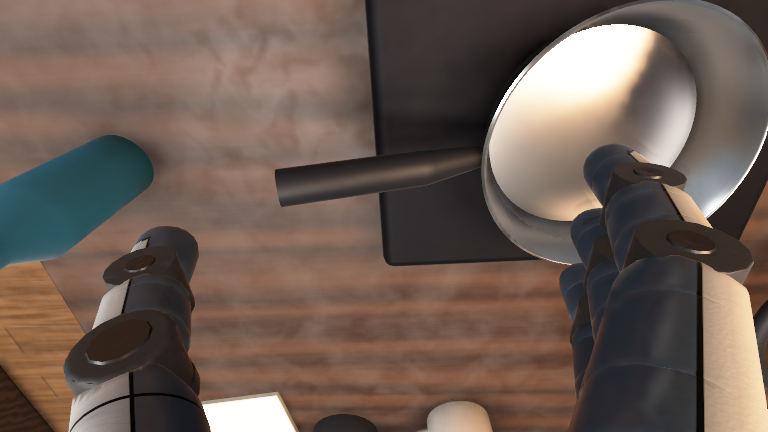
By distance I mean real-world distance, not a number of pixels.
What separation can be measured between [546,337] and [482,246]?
0.602ft

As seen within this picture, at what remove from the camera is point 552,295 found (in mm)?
394

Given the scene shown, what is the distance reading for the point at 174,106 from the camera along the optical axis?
0.986ft

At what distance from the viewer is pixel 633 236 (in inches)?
2.87

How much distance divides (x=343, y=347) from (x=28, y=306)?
1595 millimetres

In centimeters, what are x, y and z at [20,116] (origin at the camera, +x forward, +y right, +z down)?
(30.5, -29.2, -8.0)

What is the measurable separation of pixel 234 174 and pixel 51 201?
0.408 ft

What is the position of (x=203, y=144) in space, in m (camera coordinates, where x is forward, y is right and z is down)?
(0.316, -0.150, -0.059)

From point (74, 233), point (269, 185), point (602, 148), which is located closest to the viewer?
point (602, 148)

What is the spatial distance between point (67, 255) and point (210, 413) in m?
0.26

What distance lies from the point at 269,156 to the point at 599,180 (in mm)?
268

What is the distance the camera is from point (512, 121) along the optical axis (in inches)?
10.23

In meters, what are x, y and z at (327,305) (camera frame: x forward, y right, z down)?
(0.403, -0.060, 0.095)

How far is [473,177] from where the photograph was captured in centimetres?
28.6

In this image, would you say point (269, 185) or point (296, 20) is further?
point (269, 185)

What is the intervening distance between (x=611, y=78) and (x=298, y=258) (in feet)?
0.96

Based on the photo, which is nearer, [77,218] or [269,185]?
[77,218]

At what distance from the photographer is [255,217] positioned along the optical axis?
13.79 inches

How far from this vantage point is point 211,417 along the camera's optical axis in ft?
1.60

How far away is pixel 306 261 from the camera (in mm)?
375

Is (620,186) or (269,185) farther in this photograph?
(269,185)

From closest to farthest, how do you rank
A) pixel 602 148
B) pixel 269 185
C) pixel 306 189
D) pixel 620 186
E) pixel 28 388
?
pixel 620 186 < pixel 602 148 < pixel 306 189 < pixel 269 185 < pixel 28 388

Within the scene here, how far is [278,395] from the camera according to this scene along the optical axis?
0.47m
